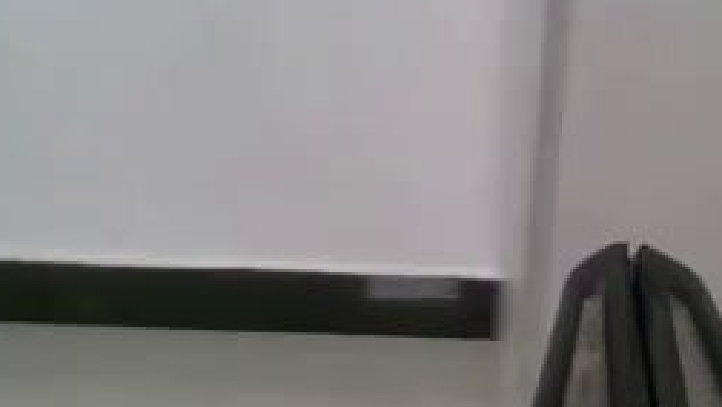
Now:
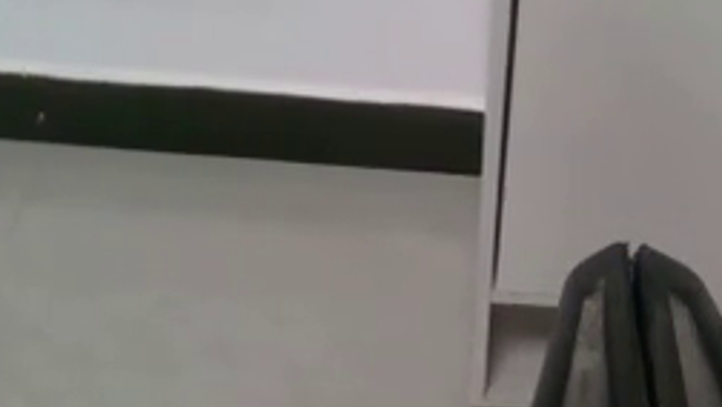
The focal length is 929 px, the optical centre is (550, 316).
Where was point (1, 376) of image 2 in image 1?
out of view
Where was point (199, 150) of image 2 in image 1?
[241, 325]
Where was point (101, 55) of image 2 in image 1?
[160, 244]
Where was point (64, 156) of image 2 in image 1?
[120, 335]
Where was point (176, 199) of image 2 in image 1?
[223, 368]
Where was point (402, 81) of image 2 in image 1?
[427, 256]
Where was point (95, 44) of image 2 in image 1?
[156, 234]
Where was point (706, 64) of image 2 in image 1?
[706, 218]
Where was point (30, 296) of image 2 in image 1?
out of view
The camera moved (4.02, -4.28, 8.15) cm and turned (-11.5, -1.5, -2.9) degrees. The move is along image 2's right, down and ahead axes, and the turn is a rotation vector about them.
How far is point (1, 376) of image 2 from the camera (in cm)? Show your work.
In image 1: out of view, so can't triangulate
Estimated depth ≈ 72.6 cm
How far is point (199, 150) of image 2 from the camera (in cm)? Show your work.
In image 1: (241, 325)
Lens distortion: small
Corrected for the turn = (241, 325) rotated by (11.5, 1.5, 2.9) degrees = (267, 122)
Disparity in x = 267 − 199 = 68 px
Pixels from centre = 267 − 550 = -283 px
Depth = (focal length × move right − pixels from centre × move ahead) ÷ disparity = (929 × 4.02 − (-283) × 8.15) ÷ 68 = (3734.58 − (-2306.45)) ÷ 68 = 6041.03 ÷ 68 = 88.8 cm
